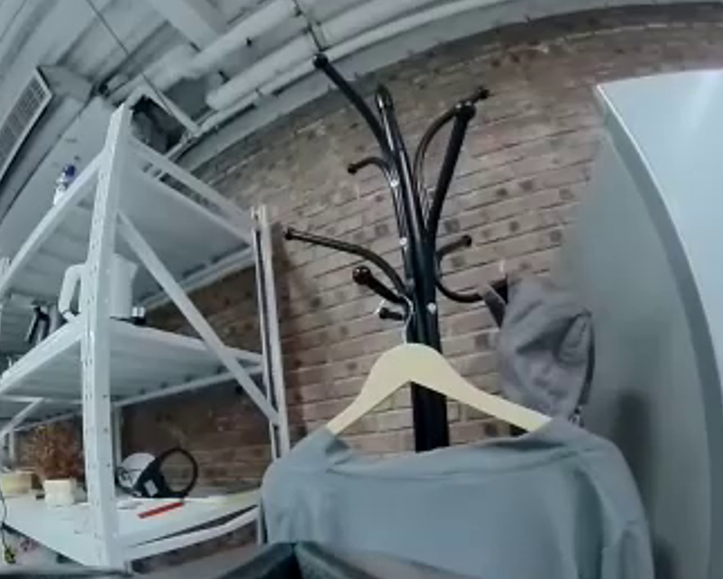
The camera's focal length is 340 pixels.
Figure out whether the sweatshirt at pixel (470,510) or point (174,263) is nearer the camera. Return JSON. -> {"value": "sweatshirt at pixel (470,510)"}
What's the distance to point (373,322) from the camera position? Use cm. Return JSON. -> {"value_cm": 106.5}
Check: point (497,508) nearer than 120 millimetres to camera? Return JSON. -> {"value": false}
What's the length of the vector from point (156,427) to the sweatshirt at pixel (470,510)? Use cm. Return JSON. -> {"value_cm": 144.8}
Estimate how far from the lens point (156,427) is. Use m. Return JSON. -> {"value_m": 1.242}
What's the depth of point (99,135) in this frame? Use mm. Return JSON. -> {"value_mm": 1291}
